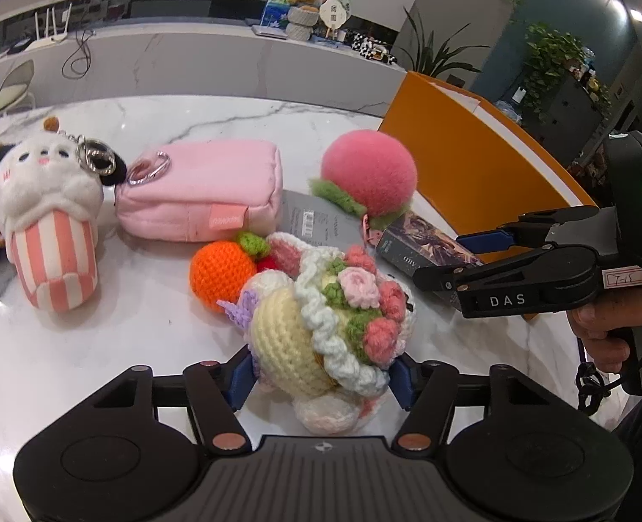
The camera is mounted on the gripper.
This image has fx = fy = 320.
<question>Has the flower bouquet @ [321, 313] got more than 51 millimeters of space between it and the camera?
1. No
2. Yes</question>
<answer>2</answer>
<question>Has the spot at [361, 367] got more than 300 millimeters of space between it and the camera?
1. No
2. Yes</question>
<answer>1</answer>
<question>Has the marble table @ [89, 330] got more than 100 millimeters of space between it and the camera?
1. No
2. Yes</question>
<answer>2</answer>
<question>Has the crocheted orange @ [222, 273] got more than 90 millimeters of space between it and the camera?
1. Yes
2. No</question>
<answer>1</answer>
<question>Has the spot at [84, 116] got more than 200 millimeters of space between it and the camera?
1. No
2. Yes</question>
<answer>2</answer>
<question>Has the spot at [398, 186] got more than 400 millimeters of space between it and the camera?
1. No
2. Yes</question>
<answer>1</answer>
